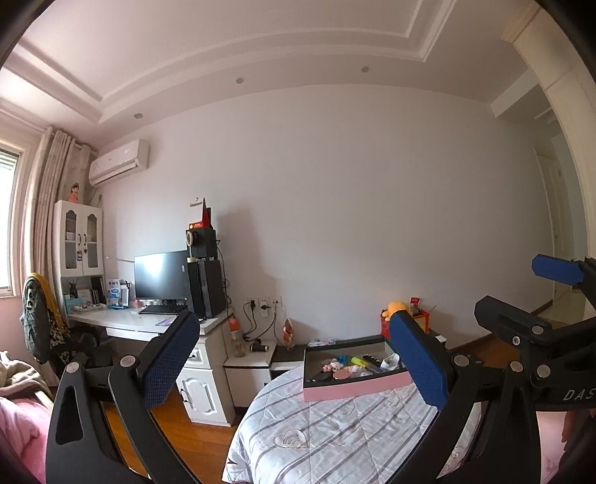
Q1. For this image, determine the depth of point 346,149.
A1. 5.5 ft.

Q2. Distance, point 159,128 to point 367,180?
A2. 6.7 ft.

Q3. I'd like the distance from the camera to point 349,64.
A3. 4.6 ft.

